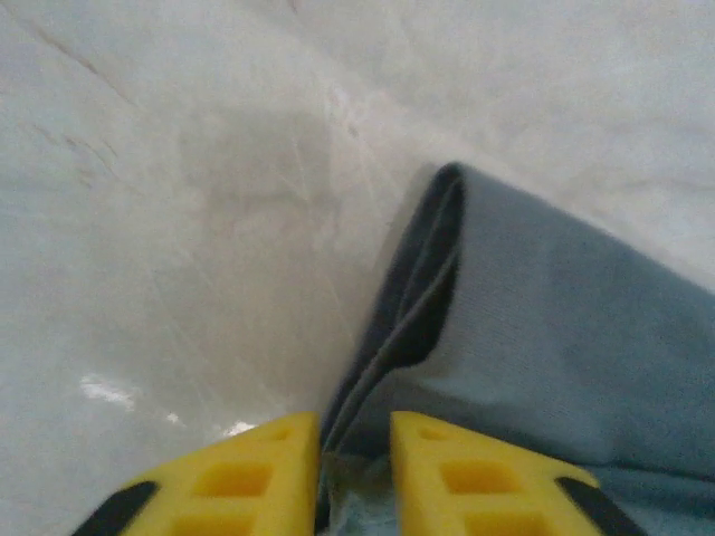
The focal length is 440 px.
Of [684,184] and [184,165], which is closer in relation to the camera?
[184,165]

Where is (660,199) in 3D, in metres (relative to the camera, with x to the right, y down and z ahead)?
(0.082, -0.019, 0.114)

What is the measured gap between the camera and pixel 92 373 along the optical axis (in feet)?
0.311

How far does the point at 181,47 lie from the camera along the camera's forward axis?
0.085 meters

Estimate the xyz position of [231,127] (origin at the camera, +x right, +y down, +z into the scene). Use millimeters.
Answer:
(-25, -29, 90)

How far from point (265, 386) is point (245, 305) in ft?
0.068

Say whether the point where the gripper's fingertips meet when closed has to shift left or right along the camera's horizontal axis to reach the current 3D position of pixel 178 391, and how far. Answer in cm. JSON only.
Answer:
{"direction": "left", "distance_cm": 4.0}

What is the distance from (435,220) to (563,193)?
3.5 centimetres

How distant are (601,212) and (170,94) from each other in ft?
0.345

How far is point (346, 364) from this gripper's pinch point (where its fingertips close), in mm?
18

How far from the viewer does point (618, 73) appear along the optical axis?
104mm

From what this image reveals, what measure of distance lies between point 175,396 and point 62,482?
3.2 cm

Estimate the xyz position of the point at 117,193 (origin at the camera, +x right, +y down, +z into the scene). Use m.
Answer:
(-0.047, -0.015, 0.088)

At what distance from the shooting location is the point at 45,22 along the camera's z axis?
8.0 centimetres

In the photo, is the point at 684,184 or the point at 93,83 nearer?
the point at 93,83

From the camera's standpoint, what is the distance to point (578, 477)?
0.210 ft

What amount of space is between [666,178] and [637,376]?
0.171ft

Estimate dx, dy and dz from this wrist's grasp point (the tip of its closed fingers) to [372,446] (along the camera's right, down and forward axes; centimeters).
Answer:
(0.4, 0.7, 1.1)

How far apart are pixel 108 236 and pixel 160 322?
0.069 feet

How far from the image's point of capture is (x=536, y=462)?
0.068m

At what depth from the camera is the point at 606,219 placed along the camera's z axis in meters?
0.112

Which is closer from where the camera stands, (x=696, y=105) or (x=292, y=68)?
(x=292, y=68)

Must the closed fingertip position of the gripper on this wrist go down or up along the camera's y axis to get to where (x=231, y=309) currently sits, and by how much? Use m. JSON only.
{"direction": "up", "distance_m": 0.026}

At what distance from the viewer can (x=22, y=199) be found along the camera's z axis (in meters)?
0.085

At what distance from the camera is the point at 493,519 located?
5.8 cm
